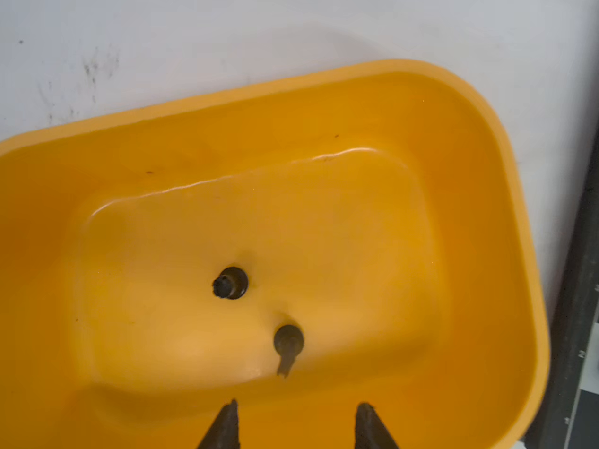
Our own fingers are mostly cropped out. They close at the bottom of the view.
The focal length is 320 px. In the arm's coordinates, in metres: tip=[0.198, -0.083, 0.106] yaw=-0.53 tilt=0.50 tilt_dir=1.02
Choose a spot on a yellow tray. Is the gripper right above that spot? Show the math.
Yellow tray: at (487, 272)
Where the gripper would land: (293, 344)
Gap right in the picture ~ 0.092 m
Gap up in the picture ~ 0.040 m
Picture right, in the arm's axes = (cos(yaw), sin(yaw)) = (cos(-0.53), sin(-0.53)) = (0.863, -0.506)
Picture up, in the arm's axes = (-sin(yaw), cos(yaw)) = (0.506, 0.863)
Move = gap right * picture right + gap up * picture up = 0.092 * (0.863, -0.506) + 0.040 * (0.506, 0.863) = (0.100, -0.012) m
Goal = tip + move = (0.198, -0.083) + (0.100, -0.012) = (0.298, -0.095) m
Length of the move = sqrt(0.100**2 + (-0.012)**2) = 0.101 m
Lined up (within 0.02 m)? 0.101 >= 0.02, so no
